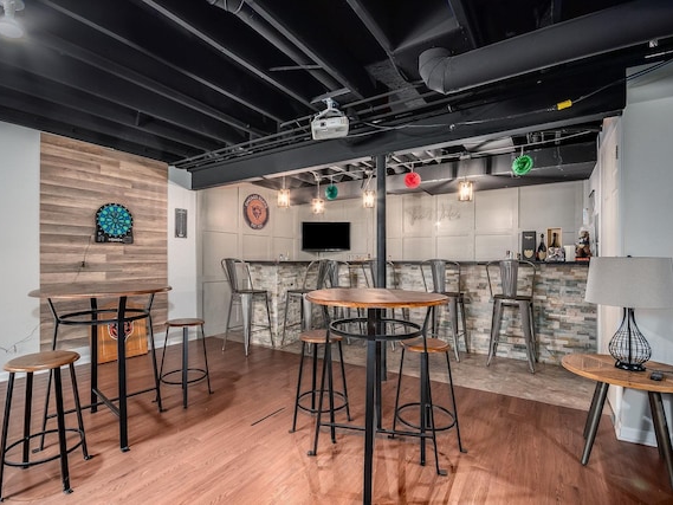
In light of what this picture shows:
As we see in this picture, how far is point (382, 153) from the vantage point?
357cm

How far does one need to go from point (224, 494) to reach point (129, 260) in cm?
354

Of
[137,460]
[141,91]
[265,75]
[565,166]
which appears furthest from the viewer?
[565,166]

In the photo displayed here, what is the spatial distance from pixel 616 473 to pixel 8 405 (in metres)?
3.35

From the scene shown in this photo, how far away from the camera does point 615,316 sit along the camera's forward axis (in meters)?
2.69

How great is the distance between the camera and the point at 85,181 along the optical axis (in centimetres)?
405

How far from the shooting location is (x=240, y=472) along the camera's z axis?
200 cm

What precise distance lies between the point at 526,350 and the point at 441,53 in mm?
3226

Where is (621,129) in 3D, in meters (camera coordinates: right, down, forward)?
(1.96, -0.85, 2.47)

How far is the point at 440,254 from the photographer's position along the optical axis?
703 centimetres

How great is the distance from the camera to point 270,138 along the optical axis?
3.96m

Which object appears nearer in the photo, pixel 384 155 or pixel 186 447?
pixel 186 447

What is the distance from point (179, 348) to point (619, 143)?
5.07 m

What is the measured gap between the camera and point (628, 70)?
2369 millimetres

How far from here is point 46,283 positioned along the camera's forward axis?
3.71 m

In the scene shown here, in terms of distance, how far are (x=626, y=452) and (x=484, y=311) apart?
7.60 feet

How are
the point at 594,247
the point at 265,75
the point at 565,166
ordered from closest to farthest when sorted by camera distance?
the point at 265,75
the point at 594,247
the point at 565,166

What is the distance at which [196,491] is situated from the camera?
6.01 ft

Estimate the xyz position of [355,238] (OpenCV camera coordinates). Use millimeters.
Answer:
(413, -319, 7854)

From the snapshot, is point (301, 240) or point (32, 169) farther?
point (301, 240)

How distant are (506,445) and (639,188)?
6.31 feet

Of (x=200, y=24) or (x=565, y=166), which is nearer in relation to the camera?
(x=200, y=24)

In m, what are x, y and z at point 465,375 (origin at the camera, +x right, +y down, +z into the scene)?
(1.35, 1.29, 3.72)
